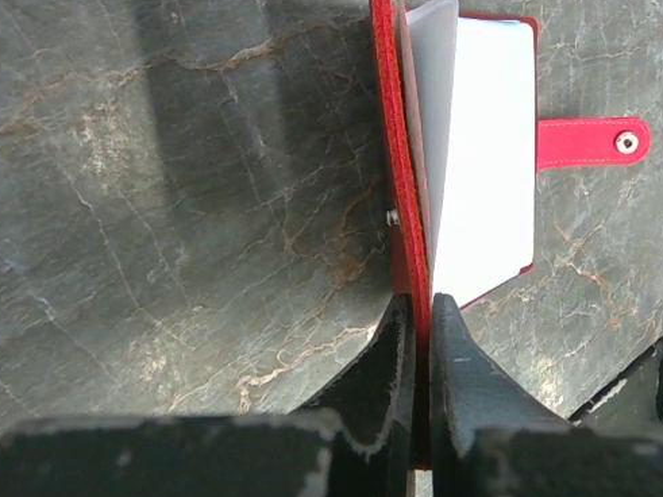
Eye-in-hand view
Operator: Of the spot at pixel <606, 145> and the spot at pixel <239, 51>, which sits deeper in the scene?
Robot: The spot at pixel <606, 145>.
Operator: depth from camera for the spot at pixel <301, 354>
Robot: 0.186 m.
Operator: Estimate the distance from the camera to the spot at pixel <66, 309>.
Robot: 0.143 m.
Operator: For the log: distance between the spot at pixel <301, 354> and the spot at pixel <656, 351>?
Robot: 0.302 m.
